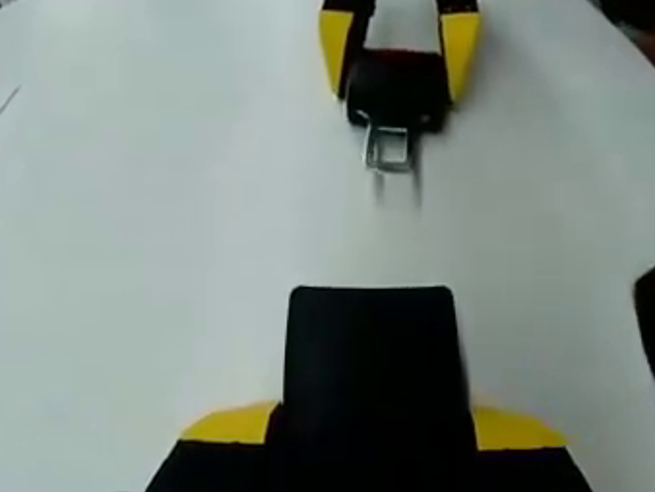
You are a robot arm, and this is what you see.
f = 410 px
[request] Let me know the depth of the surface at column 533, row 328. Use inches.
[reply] 5.6
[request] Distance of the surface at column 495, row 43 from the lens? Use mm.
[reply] 254
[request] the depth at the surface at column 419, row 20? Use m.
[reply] 0.276
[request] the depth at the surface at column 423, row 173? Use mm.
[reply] 188
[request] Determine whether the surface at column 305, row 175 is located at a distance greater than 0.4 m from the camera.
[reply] No
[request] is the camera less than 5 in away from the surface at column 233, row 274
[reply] No
